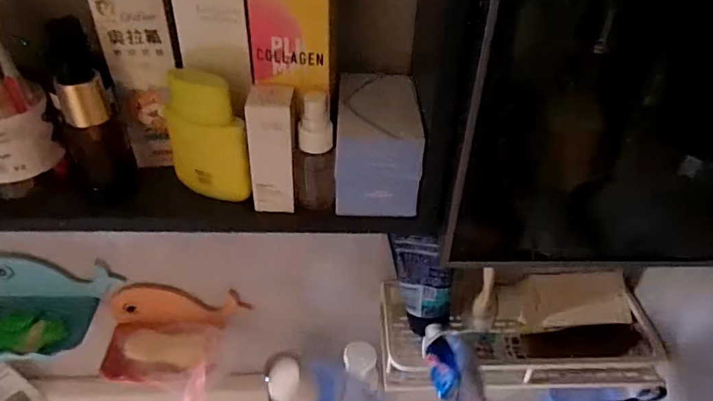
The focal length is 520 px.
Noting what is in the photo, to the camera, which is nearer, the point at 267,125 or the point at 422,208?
the point at 267,125

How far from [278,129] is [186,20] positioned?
94 mm

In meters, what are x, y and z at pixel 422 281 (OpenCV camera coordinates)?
(0.071, 0.086, 0.553)

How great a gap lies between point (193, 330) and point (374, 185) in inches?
14.58

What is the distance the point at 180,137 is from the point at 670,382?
1.752 feet

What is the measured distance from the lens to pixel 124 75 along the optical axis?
379 mm

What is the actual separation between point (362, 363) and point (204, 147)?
1.080ft

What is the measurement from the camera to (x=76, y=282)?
0.59m

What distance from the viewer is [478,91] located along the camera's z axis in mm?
300

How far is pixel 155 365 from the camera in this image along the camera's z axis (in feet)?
2.01

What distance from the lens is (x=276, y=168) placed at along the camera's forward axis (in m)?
0.37

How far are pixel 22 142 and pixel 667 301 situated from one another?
0.60 m

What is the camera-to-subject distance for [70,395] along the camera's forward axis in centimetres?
70.2

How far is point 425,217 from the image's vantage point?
39.4 cm

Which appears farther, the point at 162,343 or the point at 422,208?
the point at 162,343

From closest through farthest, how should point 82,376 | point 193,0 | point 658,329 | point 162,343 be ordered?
point 193,0, point 658,329, point 162,343, point 82,376

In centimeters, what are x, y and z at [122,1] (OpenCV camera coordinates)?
(-15.3, -13.0, 34.4)

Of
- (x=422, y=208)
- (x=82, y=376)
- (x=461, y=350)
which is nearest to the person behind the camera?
(x=422, y=208)

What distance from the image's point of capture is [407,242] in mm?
537

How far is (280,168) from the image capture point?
14.51 inches

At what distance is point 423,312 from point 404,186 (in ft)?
0.76

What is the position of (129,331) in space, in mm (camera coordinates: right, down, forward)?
(-263, 151, 619)

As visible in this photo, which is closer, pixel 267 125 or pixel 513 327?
pixel 267 125
